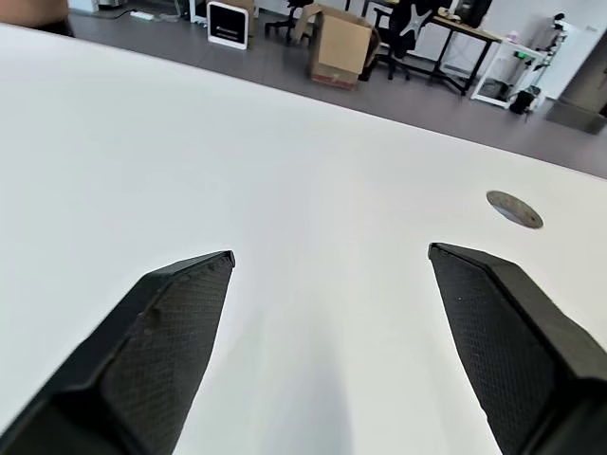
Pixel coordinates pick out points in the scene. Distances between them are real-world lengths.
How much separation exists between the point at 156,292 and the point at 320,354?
4.17 inches

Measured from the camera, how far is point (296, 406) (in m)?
0.130

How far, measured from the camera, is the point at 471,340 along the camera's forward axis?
0.072 meters

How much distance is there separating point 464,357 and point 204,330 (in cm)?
7.1

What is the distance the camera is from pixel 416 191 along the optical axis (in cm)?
29.7

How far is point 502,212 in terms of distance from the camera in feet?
1.021

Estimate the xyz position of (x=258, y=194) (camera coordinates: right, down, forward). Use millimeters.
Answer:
(-47, -39, 232)

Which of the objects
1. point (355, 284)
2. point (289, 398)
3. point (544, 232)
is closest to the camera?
point (289, 398)

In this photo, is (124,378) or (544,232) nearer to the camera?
(124,378)

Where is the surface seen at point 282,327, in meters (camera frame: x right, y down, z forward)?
(-0.019, 0.046, 0.155)

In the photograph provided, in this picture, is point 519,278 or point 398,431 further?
point 398,431

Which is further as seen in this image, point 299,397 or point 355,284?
point 355,284

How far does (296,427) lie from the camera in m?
0.124

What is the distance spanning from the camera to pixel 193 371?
0.074 meters

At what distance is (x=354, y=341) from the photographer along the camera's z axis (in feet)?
0.524

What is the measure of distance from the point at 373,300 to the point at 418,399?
0.059m

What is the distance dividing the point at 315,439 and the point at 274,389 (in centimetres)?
2.7

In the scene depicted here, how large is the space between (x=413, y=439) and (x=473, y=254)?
0.102 meters

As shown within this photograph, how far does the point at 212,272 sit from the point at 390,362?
0.373ft

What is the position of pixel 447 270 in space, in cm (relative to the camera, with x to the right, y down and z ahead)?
(4.1, 0.9, 9.0)

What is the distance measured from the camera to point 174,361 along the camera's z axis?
65mm

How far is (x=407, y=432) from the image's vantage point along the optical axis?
0.439 ft

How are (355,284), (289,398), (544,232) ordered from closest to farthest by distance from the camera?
(289,398)
(355,284)
(544,232)
